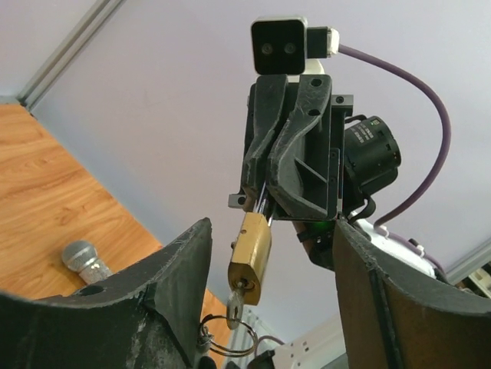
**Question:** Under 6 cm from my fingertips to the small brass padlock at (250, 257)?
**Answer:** yes

